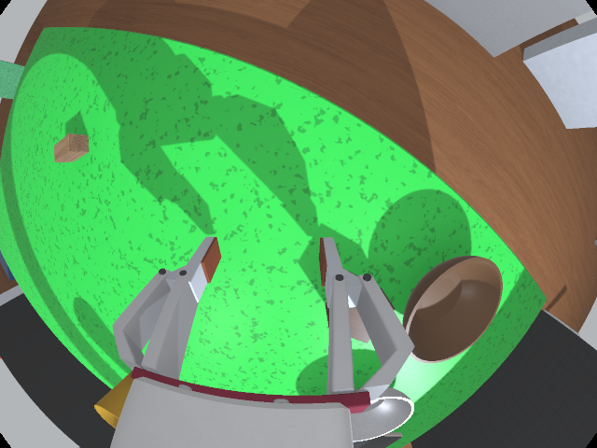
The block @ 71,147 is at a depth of 13.2 cm.
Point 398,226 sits 16.7 cm from the camera.
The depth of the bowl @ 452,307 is 17.7 cm.
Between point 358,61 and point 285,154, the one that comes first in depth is point 285,154.
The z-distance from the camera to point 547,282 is 96.9 cm.
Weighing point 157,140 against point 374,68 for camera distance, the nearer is point 157,140.
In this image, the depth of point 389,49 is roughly 74.8 cm.
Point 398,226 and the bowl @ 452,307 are 11.0 cm apart.
